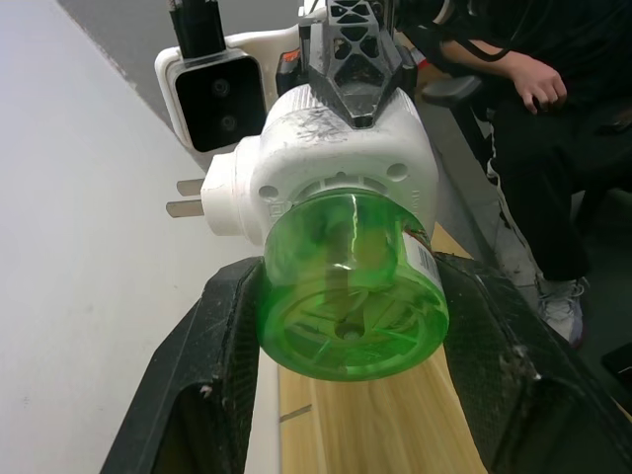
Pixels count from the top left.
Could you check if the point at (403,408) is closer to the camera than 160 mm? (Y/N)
N.

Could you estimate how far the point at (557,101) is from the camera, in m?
0.866 m.

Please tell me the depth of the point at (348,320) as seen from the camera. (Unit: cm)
8.1 cm.

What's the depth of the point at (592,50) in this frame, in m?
0.848 m.

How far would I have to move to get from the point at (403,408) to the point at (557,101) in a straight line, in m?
0.817 m.

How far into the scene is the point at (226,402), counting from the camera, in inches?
2.4 in.

